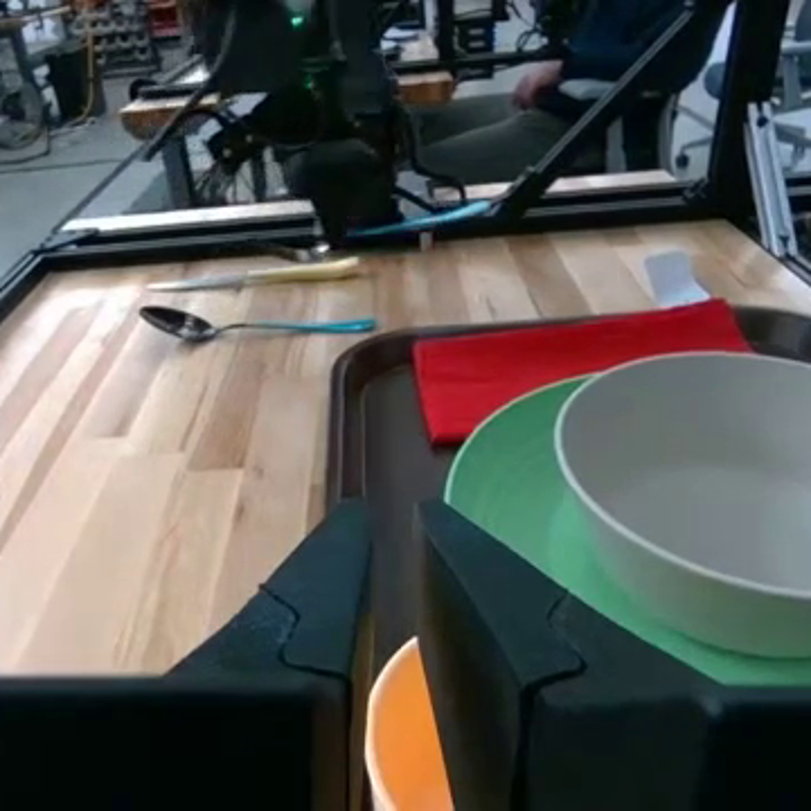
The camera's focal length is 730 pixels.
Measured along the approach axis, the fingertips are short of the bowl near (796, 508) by 233 millimeters.
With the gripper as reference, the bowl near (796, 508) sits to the right.
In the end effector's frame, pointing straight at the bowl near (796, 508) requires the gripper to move down.
